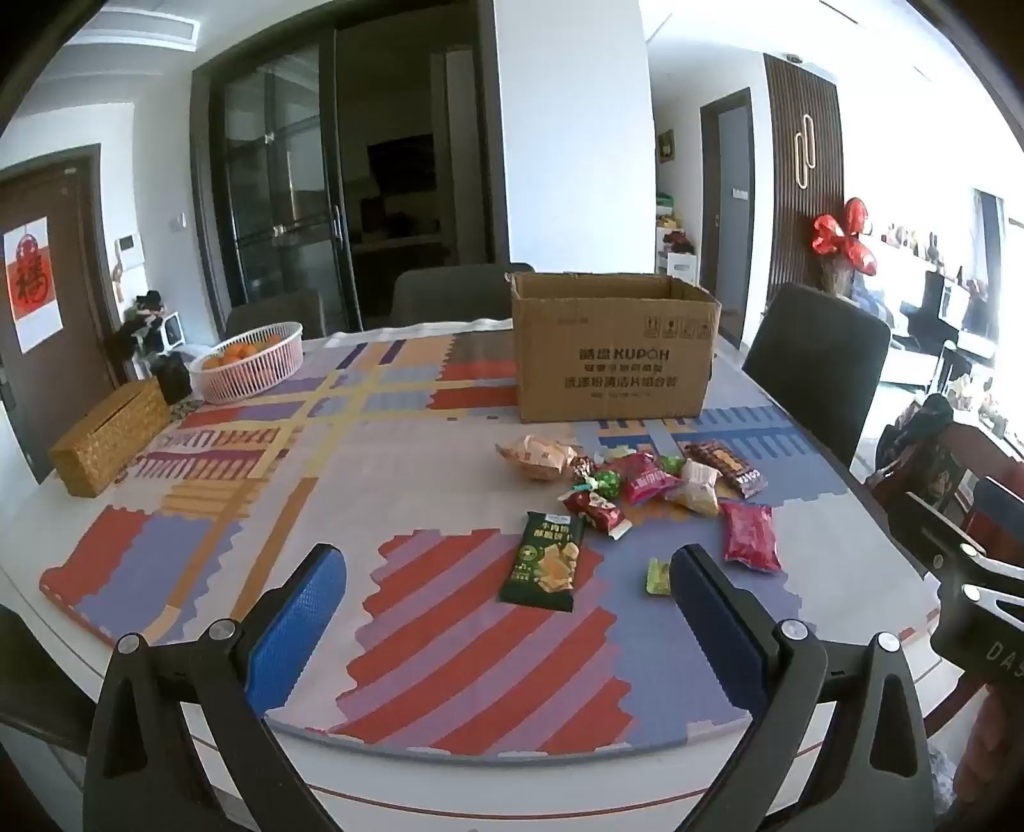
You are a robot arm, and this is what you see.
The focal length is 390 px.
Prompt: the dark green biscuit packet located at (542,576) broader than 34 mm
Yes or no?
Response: Yes

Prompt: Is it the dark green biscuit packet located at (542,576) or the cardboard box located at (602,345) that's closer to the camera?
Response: dark green biscuit packet

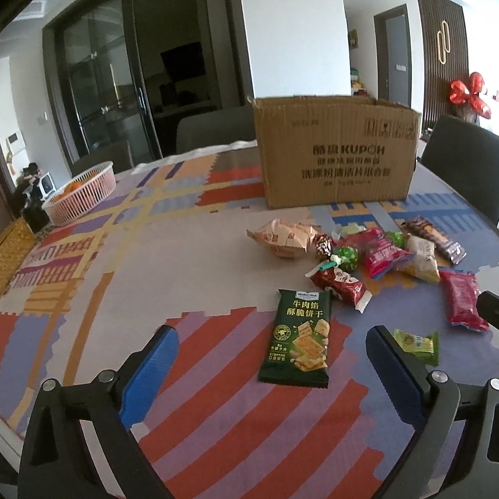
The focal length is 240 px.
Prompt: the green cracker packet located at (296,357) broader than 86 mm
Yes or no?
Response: No

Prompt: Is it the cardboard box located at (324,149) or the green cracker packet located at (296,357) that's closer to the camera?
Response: green cracker packet

